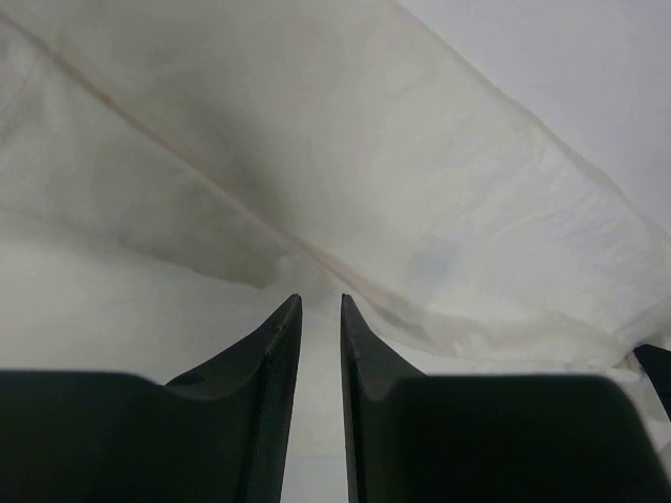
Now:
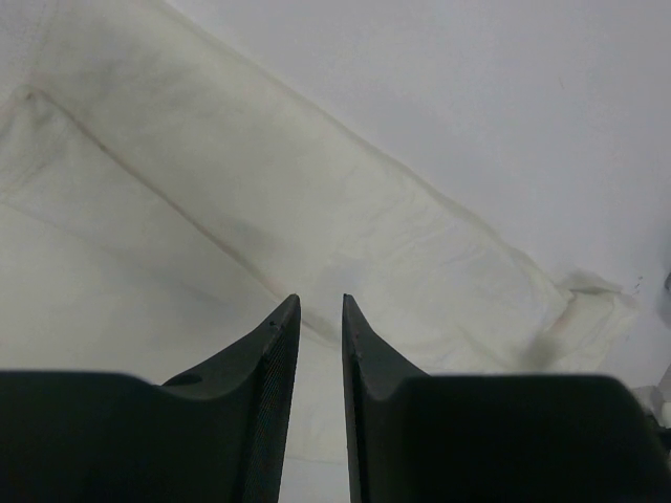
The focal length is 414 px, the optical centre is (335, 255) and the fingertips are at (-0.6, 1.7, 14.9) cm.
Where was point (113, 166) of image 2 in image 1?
[121, 125]
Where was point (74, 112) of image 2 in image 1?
[47, 38]
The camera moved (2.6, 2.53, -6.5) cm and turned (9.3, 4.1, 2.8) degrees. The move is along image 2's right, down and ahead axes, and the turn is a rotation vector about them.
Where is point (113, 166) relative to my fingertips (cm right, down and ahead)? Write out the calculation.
In image 1: (121, 125)
Lens distortion: small
With the camera's turn undone = (121, 125) rotated by (-9.3, -4.1, -2.8) degrees = (86, 203)
Shift in y = 203 - 166 = 37 px
Pixels from centre = 203 - 255 = -52 px
Depth = (focal length * move down - pixels from centre * move ahead) / shift = (414 * 2.53 - (-52) * (-6.5)) / 37 = (1047.42 - 338) / 37 = 709.42 / 37 = 19.2 cm
Right of the camera = (x - centre x) * depth / focal length = (113 - 335) * 19.2 / 414 = -10.3 cm
Down from the camera = (y - centre y) * depth / focal length = (166 - 255) * 19.2 / 414 = -4.1 cm
From the fingertips = (right, down, depth) - fingertips = (-10.3, -4.1, 19.2) - (-0.6, 1.7, 14.9) = (-9.7, -5.8, 4.3) cm
Between the fingers? no
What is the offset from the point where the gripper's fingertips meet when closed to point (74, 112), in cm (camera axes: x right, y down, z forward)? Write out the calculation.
In image 1: (47, 38)
Lens distortion: small
With the camera's turn undone = (47, 38) rotated by (-9.3, -4.1, -2.8) degrees = (14, 123)
Shift in x = 14 - 74 = -60 px
Pixels from centre = 14 - 335 = -321 px
Depth = (focal length * move right - pixels from centre * move ahead) / shift = (414 * 2.6 - (-321) * (-6.5)) / (-60) = (1076.4 - 2086.5) / (-60) = -1010.1 / (-60) = 16.8 cm
Right of the camera = (x - centre x) * depth / focal length = (74 - 335) * 16.8 / 414 = -10.6 cm
Down from the camera = (y - centre y) * depth / focal length = (112 - 255) * 16.8 / 414 = -5.8 cm
From the fingertips = (right, down, depth) - fingertips = (-10.6, -5.8, 16.8) - (-0.6, 1.7, 14.9) = (-10.0, -7.5, 1.9) cm
Between the fingers? no
